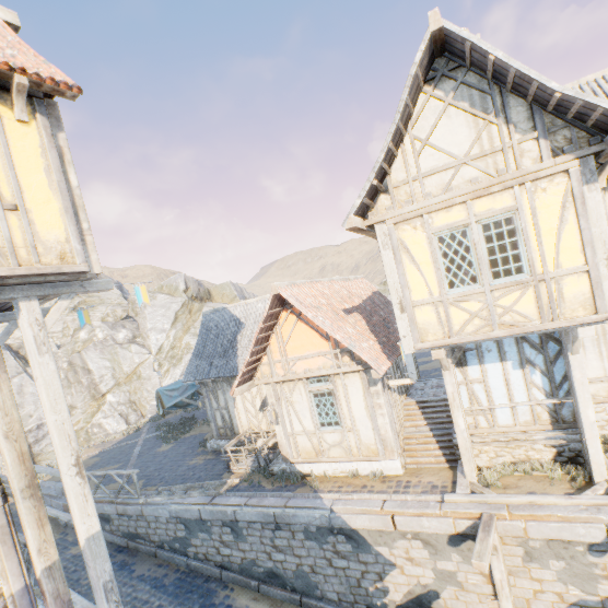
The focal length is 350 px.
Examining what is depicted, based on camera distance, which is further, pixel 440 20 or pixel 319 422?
pixel 319 422

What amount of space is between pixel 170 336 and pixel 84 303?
12262mm

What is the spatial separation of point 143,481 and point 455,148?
16161 mm

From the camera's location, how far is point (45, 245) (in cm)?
563

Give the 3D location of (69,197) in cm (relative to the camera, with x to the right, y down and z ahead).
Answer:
(-386, -174, 602)

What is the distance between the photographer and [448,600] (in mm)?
8036

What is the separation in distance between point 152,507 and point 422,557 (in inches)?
357

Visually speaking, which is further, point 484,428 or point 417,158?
point 484,428

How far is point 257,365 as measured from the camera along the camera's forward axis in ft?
38.5

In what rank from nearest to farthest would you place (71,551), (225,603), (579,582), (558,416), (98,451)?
(579,582) < (558,416) < (225,603) < (71,551) < (98,451)

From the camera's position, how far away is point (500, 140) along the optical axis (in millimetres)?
6747

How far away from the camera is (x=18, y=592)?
16.1 ft

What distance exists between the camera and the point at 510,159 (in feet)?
22.0

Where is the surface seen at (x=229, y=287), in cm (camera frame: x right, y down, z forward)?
(-955, -204, 4570)

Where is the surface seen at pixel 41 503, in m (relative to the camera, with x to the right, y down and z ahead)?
(-3.87, 2.96, 5.20)

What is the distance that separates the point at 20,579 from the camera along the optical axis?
4962mm

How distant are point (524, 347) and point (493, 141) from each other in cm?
509

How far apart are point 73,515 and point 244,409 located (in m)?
10.0

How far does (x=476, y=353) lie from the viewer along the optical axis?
924 cm

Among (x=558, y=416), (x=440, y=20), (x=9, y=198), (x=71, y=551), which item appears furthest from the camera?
(x=71, y=551)

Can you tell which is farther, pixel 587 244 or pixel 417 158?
pixel 417 158

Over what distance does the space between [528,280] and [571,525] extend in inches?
199

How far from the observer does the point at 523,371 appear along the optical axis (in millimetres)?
8797
